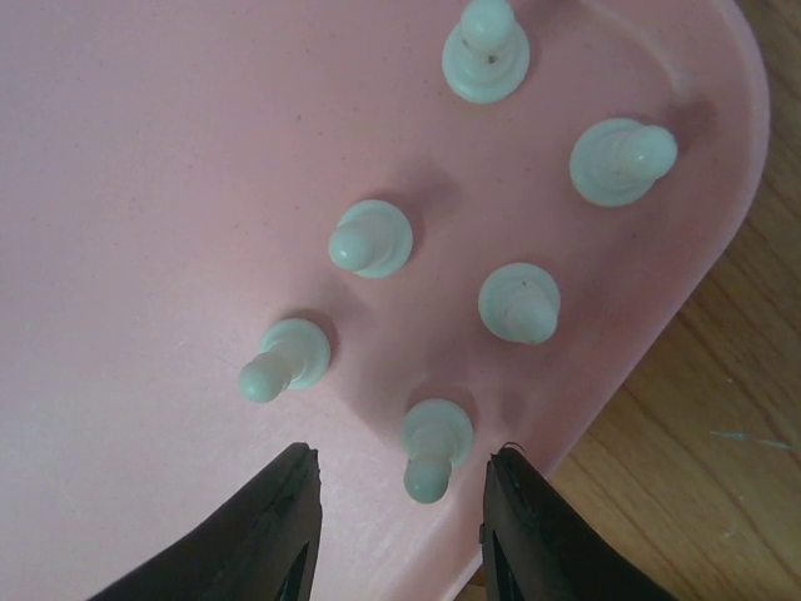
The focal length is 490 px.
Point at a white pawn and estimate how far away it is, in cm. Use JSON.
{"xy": [621, 155], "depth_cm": 7.5}
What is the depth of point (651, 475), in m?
0.106
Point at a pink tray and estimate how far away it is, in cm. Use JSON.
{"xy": [190, 144], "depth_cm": 10.6}
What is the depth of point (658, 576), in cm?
11.1
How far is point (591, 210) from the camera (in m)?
0.095
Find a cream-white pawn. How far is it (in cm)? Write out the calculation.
Location: (438, 428)
Edge pixels: (406, 451), (469, 451)
Size in the image = 469 - 406 = 63 px
Actual size ≈ 1.4 cm
Depth = focal length · actual size / size in the image = 490 · 1.4 / 63 = 10.9 cm
